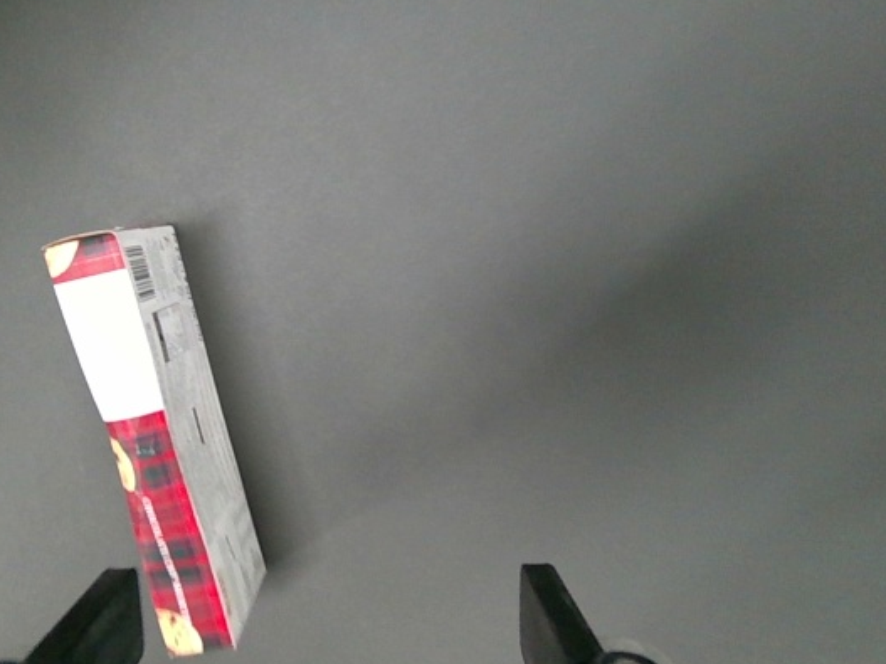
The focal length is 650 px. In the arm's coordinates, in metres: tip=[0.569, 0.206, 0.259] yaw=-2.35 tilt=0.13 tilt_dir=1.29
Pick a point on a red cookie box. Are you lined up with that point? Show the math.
Red cookie box: at (153, 432)
Where the gripper would land: (396, 352)
Error right in the image: about -0.122 m
Error up in the image: about -0.026 m
Image right, in the arm's axes = (cos(yaw), sin(yaw)) = (cos(-2.35), sin(-2.35)) = (-0.703, -0.711)
Image up, in the arm's axes = (-sin(yaw), cos(yaw)) = (0.711, -0.703)
Move = error right * image right + error up * image up = -0.122 * (-0.703, -0.711) + (-0.026) * (0.711, -0.703) = (0.067, 0.105) m
New position = tip + move = (0.569, 0.206) + (0.067, 0.105) = (0.636, 0.311) m
Length of the move = sqrt(0.067^2 + 0.105^2) = 0.125 m
Lined up (within 0.02 m)? 0.125 >= 0.02, so no
